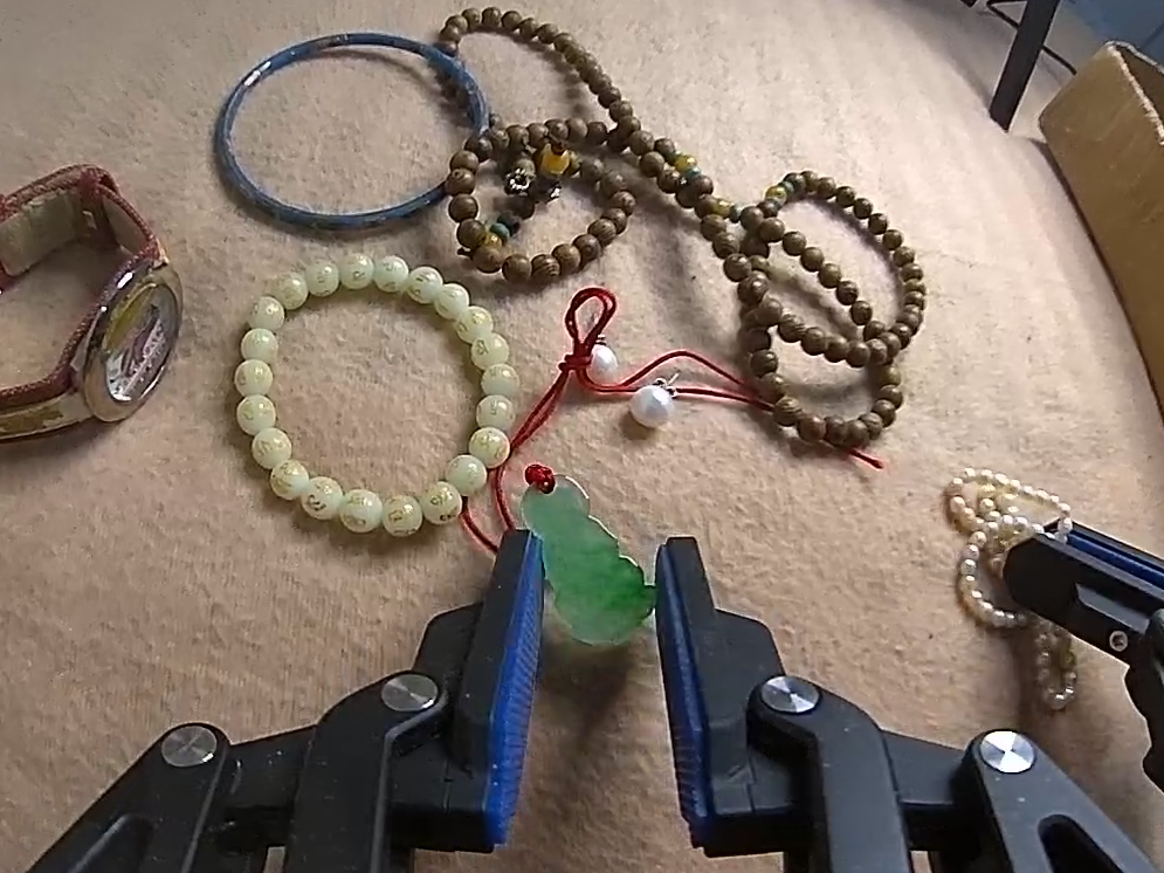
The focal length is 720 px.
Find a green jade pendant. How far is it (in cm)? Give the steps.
Position in the image: (600, 588)
Endpoints: (532, 485), (629, 637)
Size in the image = √((629 - 532)² + (637 - 485)²) = 180 px
Real size ≈ 3.3 cm
Depth = focal length · real size / size in the image = 720 · 3.3 / 180 = 13.2 cm
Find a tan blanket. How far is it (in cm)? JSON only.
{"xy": [48, 583], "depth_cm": 10.1}
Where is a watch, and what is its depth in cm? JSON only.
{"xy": [119, 350], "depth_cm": 11.1}
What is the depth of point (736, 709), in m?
0.071
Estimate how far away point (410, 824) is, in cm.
6.2
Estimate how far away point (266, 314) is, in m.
0.136
